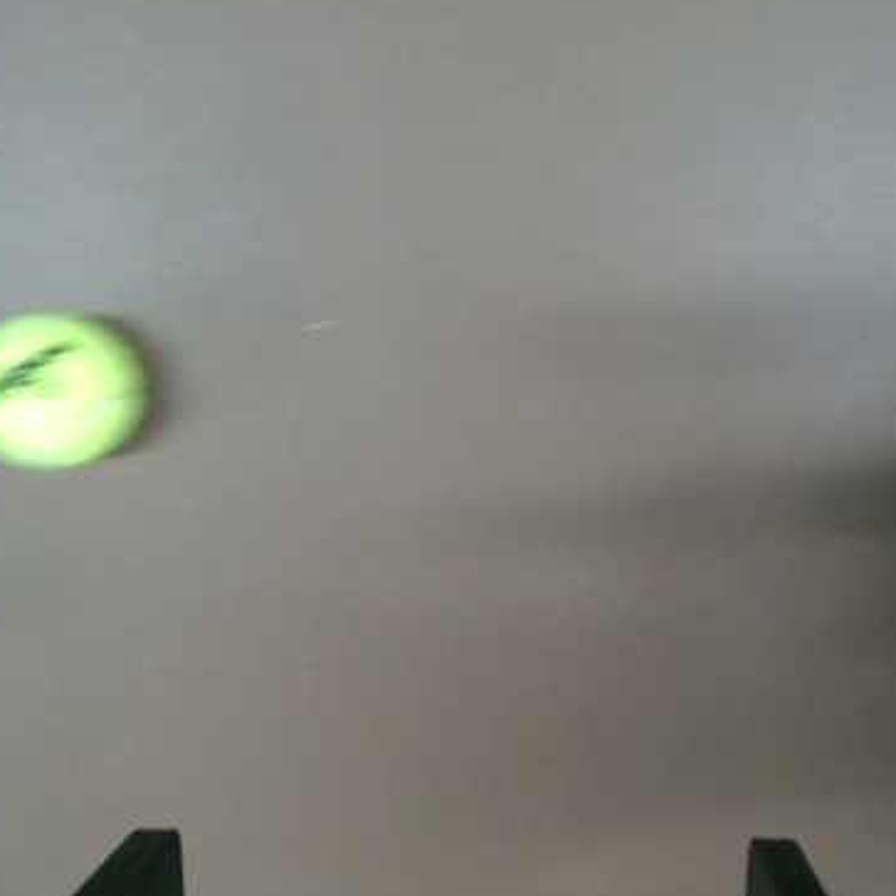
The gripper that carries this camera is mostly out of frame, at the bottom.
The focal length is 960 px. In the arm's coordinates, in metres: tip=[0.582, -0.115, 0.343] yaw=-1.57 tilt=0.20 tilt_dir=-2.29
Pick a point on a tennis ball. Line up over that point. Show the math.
Tennis ball: at (50, 383)
Going straight down, the gripper lands at: (405, 506)
Gap right in the image ≈ -0.149 m
Gap up in the image ≈ 0.073 m
Image right, in the arm's axes = (cos(yaw), sin(yaw)) = (cos(-1.57), sin(-1.57)) = (0.001, -1.000)
Image up, in the arm's axes = (-sin(yaw), cos(yaw)) = (1.000, 0.001)
Move = gap right × image right + gap up × image up = -0.149 × (0.001, -1.000) + 0.073 × (1.000, 0.001) = (0.073, 0.149) m
Target = tip + move = (0.582, -0.115) + (0.073, 0.149) = (0.655, 0.034) m
Distance to move = √(0.073² + 0.149²) = 0.166 m
Lined up already (within 0.02 m)? 0.166 ≥ 0.02, so no
